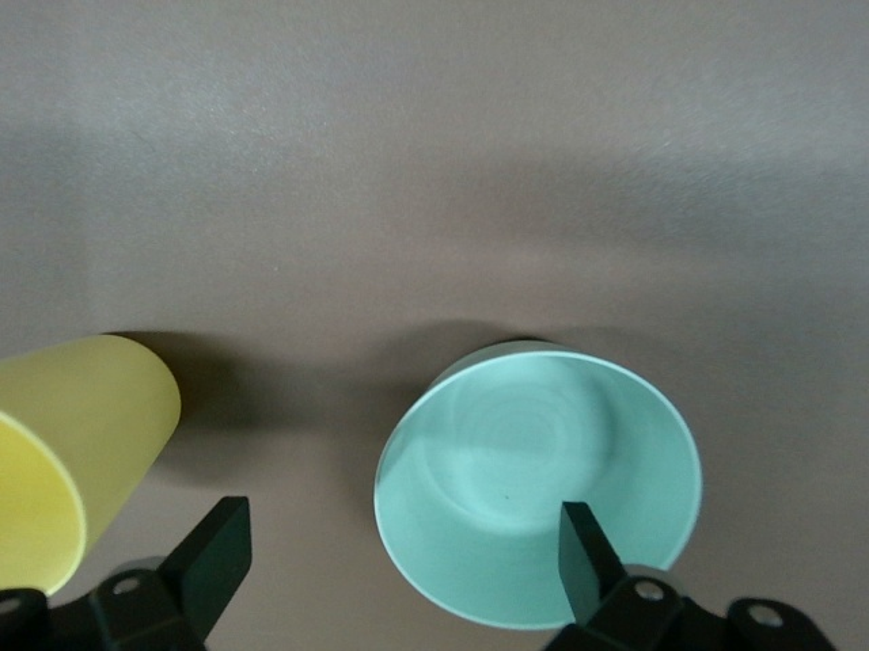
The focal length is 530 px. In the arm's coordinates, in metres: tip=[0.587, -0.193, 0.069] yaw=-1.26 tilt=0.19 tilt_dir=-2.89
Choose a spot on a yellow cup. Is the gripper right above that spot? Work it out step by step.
Yellow cup: pixel (88, 406)
Going straight down, the gripper lands at: (415, 439)
Error right in the image ~ -0.106 m
Error up in the image ~ 0.035 m
Image right, in the arm's axes = (cos(yaw), sin(yaw)) = (cos(-1.26), sin(-1.26)) = (0.306, -0.952)
Image up, in the arm's axes = (-sin(yaw), cos(yaw)) = (0.952, 0.306)
Move = error right * image right + error up * image up = -0.106 * (0.306, -0.952) + 0.035 * (0.952, 0.306) = (0.001, 0.112) m
New position = tip + move = (0.587, -0.193) + (0.001, 0.112) = (0.588, -0.081) m
Distance to move = sqrt(0.001**2 + 0.112**2) = 0.112 m
Lined up (within 0.02 m)? 0.112 >= 0.02, so no
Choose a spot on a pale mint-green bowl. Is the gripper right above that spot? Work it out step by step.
Pale mint-green bowl: pixel (526, 427)
Going straight down, the gripper lands at: (415, 439)
Error right in the image ~ 0.048 m
Error up in the image ~ 0.000 m
Image right, in the arm's axes = (cos(yaw), sin(yaw)) = (cos(-1.26), sin(-1.26)) = (0.306, -0.952)
Image up, in the arm's axes = (-sin(yaw), cos(yaw)) = (0.952, 0.306)
Move = error right * image right + error up * image up = 0.048 * (0.306, -0.952) + 0.000 * (0.952, 0.306) = (0.015, -0.046) m
New position = tip + move = (0.587, -0.193) + (0.015, -0.046) = (0.602, -0.239) m
Distance to move = sqrt(0.015**2 + (-0.046)**2) = 0.048 m
Lined up (within 0.02 m)? 0.048 >= 0.02, so no
